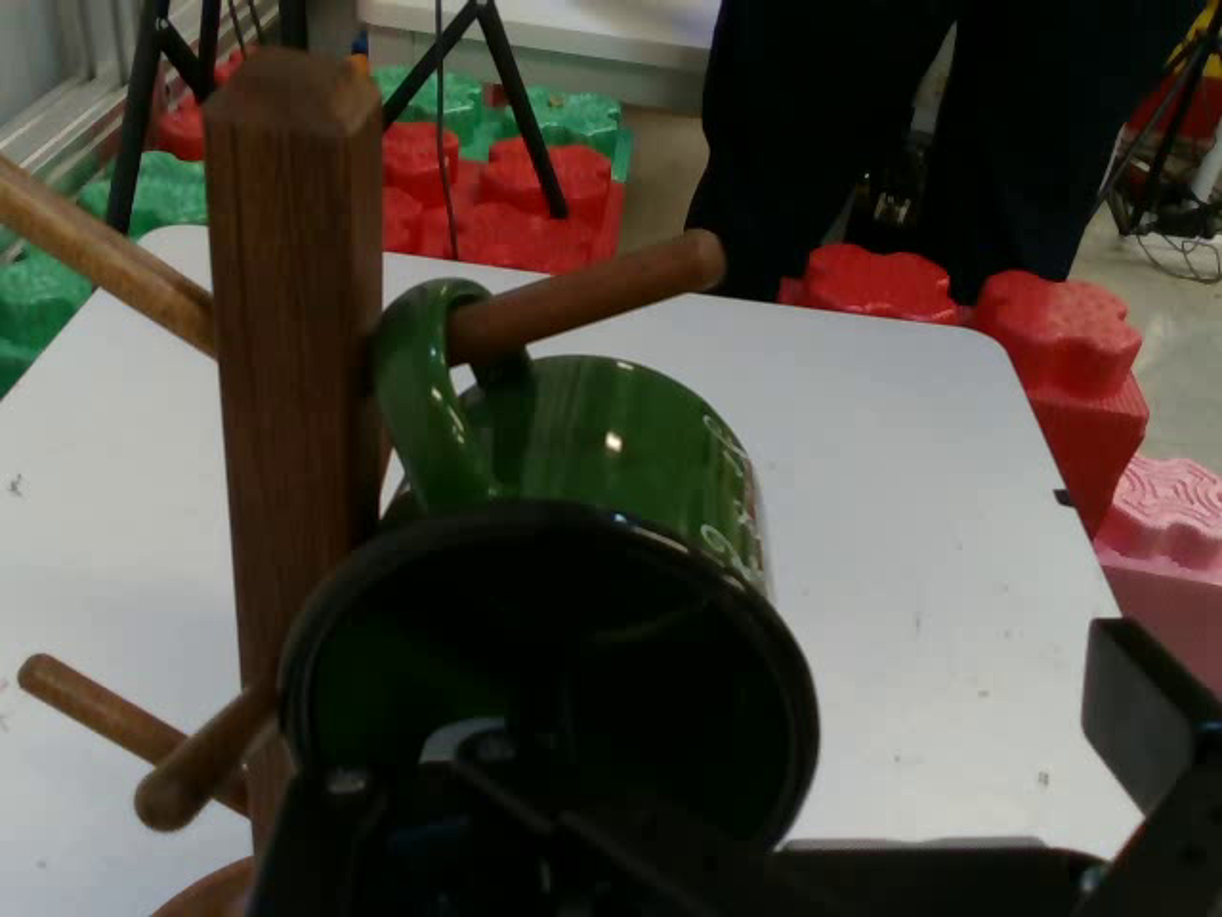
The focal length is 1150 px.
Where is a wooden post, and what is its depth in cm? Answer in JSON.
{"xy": [294, 123], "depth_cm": 16.2}
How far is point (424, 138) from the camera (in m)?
1.119
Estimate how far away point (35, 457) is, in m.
0.596
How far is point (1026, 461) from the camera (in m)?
0.694
